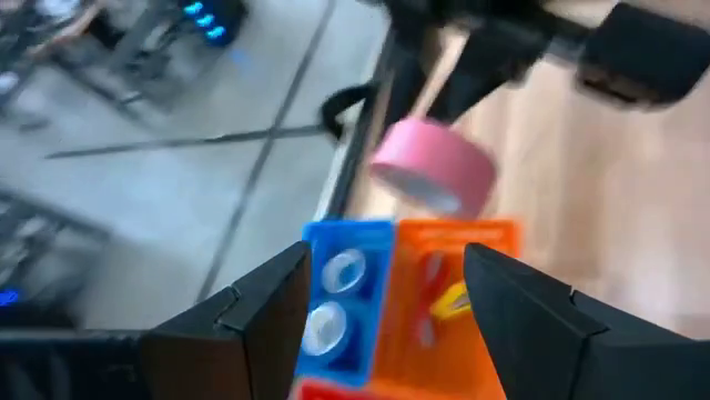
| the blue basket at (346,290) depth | 0.4 m. |
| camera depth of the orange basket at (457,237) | 0.3 m. |
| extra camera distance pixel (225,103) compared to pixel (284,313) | 2.5 m. |
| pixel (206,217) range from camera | 2.1 m. |
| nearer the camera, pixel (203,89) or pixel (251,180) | Pixel (251,180). |
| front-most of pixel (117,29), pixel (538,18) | Pixel (538,18). |
